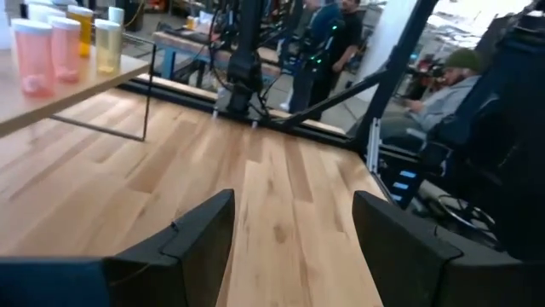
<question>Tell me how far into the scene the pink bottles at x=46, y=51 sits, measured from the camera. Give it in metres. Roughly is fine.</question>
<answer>0.24 m</answer>
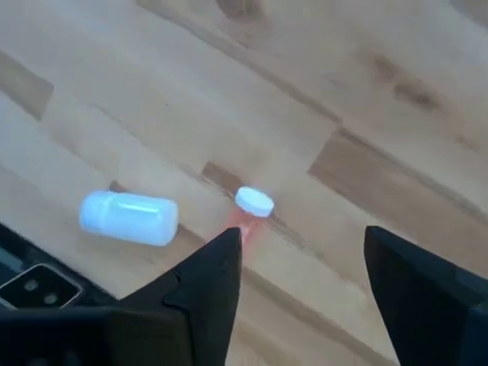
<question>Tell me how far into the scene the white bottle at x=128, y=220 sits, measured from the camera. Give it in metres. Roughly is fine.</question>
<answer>0.23 m</answer>
